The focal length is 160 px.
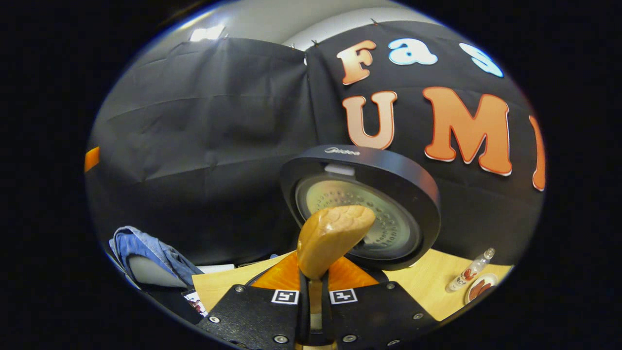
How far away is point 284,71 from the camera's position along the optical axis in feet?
2.526

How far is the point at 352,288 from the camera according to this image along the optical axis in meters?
0.065

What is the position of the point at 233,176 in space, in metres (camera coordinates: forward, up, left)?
(0.694, 0.008, 0.383)

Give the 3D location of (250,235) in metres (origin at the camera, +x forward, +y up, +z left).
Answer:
(0.837, -0.391, 0.373)

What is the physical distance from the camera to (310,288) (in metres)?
0.082

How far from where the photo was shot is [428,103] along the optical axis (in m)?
0.385

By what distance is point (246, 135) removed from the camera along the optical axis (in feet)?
2.338

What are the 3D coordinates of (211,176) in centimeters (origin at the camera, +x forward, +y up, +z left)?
(63.0, 1.0, 47.3)

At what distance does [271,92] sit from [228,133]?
375 mm

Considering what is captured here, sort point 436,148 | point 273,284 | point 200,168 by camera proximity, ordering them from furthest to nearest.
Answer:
point 200,168 → point 436,148 → point 273,284

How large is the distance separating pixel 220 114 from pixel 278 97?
1.181 feet

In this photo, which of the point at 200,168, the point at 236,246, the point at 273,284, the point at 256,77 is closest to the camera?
the point at 273,284

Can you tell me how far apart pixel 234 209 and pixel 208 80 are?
800 mm

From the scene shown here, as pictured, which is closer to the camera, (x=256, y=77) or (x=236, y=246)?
(x=256, y=77)

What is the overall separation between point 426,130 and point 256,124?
2.541ft

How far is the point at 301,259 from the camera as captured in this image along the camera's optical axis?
0.089 meters

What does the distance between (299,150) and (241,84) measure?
0.555m

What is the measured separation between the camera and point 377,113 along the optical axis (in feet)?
1.856

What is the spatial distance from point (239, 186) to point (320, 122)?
0.561 m

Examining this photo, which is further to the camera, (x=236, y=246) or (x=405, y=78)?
(x=236, y=246)

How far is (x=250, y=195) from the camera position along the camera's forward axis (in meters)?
0.773

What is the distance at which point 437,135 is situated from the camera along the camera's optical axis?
390 millimetres

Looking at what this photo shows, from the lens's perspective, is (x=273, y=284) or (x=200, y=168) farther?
(x=200, y=168)
